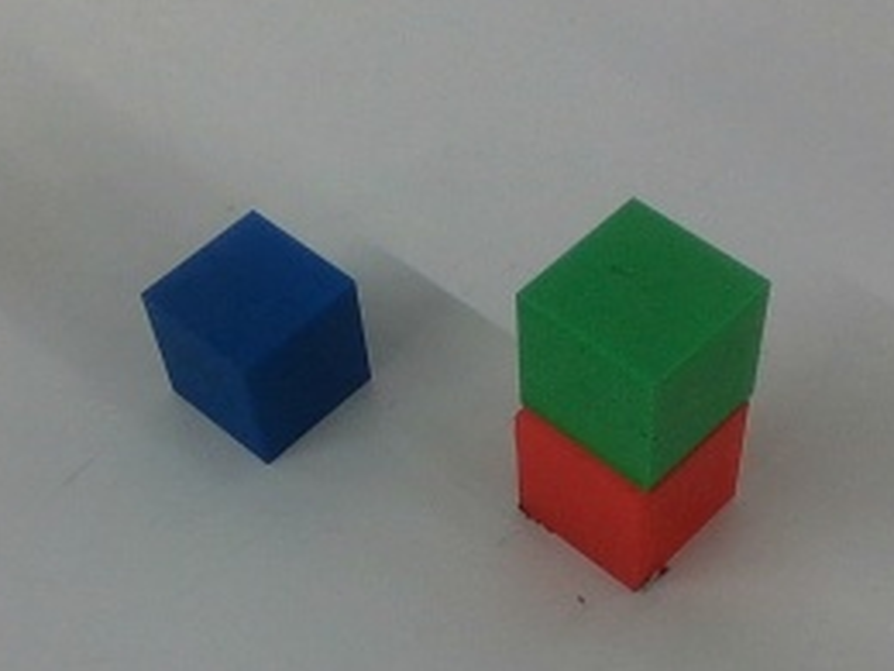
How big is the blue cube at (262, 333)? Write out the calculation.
Actual span ~ 6.6 cm
Edge pixels: (198, 255), (327, 411)
Apparent span = sqrt((327 - 198)**2 + (411 - 255)**2) = 202 px
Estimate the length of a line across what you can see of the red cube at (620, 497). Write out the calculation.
Actual span ~ 6.5 cm
Edge pixels: (521, 499), (731, 496)
Apparent span = sqrt((731 - 521)**2 + (499 - 496)**2) = 210 px
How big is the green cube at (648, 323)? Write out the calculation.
Actual span ~ 6.5 cm
Edge pixels: (569, 436), (704, 245)
Apparent span = sqrt((704 - 569)**2 + (436 - 245)**2) = 234 px
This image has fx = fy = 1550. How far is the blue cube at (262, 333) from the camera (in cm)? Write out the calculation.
Depth = focal length * actual span / apparent span = 1550 * 6.6 / 202 = 50.6 cm
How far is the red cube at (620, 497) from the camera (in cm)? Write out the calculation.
Depth = focal length * actual span / apparent span = 1550 * 6.5 / 210 = 48.0 cm
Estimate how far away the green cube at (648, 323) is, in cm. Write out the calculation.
Depth = focal length * actual span / apparent span = 1550 * 6.5 / 234 = 43.1 cm
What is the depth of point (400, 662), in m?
0.472
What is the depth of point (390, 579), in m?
0.488
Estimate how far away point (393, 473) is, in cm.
51.0
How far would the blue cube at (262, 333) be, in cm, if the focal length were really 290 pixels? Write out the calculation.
Depth = focal length * actual span / apparent span = 290 * 6.6 / 202 = 9.5 cm
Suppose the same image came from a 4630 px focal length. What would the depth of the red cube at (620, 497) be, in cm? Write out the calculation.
Depth = focal length * actual span / apparent span = 4630 * 6.5 / 210 = 143.3 cm
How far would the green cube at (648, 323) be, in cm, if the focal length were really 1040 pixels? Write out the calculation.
Depth = focal length * actual span / apparent span = 1040 * 6.5 / 234 = 28.9 cm
